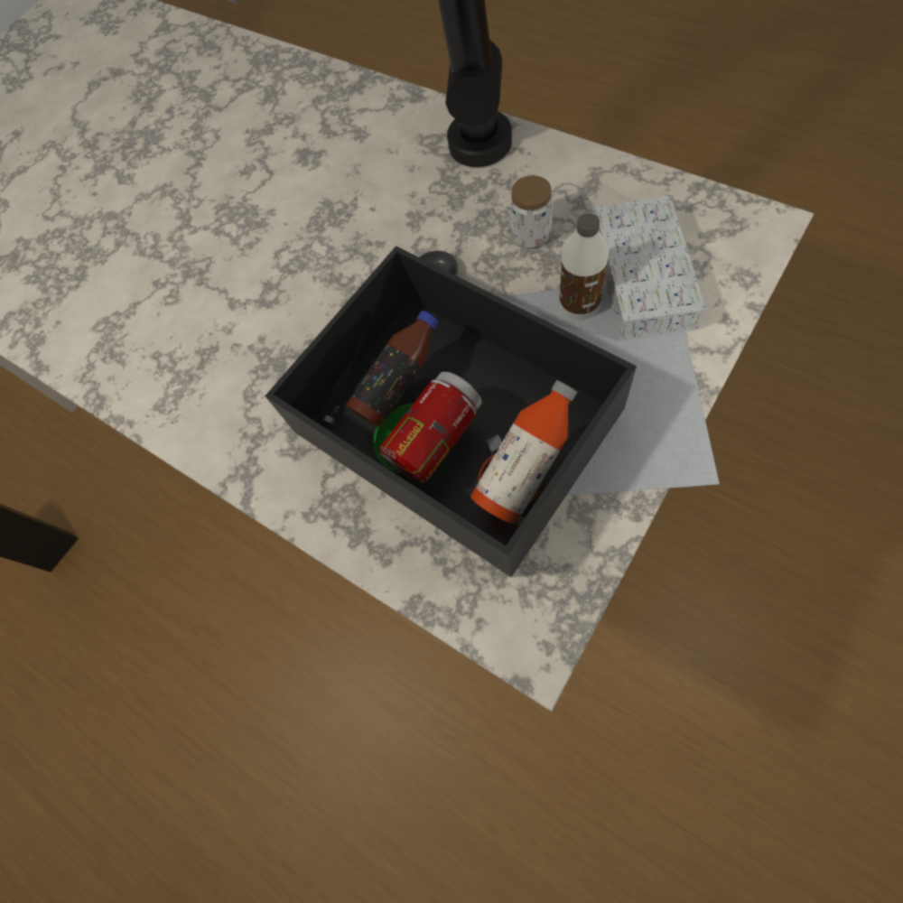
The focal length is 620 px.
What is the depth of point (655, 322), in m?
0.923
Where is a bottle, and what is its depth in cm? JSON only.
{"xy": [525, 455], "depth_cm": 76.7}
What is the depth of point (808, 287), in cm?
200.2
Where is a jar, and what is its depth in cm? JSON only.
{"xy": [531, 210], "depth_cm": 97.6}
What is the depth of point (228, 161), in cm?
122.8
